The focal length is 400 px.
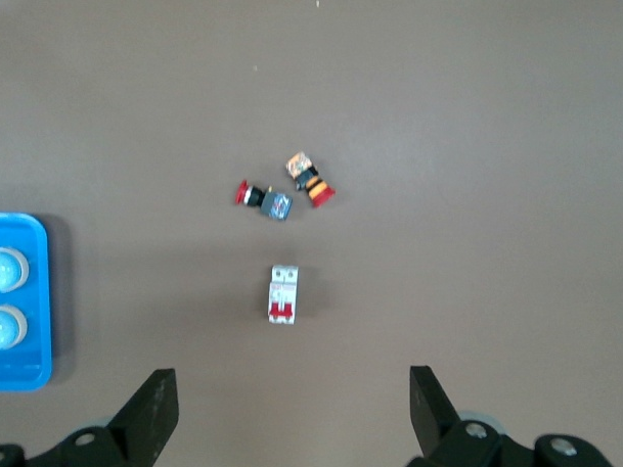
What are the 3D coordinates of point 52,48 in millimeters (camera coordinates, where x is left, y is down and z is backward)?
(372, -267, -570)

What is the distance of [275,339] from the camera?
61.1cm

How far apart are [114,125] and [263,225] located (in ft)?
0.861

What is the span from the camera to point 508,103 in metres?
0.571

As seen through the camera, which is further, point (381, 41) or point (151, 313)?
point (151, 313)

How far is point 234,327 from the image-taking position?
609 mm

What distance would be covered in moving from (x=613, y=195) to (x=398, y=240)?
33.2cm

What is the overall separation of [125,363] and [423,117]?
587 millimetres

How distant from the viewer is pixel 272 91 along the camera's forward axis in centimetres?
57.3

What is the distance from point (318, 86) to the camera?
57.2 centimetres

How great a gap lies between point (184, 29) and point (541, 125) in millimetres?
540

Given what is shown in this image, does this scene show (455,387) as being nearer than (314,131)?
No

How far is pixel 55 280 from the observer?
605 millimetres

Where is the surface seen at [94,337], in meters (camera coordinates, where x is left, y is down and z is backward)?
(0.334, 0.161, -0.613)

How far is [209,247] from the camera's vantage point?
1.959 ft

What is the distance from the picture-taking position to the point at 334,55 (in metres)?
0.567

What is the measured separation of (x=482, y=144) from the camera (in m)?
0.578

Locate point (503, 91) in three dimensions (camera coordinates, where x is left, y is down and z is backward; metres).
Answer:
(-0.282, -0.209, -0.569)

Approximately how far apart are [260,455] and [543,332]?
1.595 feet

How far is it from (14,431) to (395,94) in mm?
784
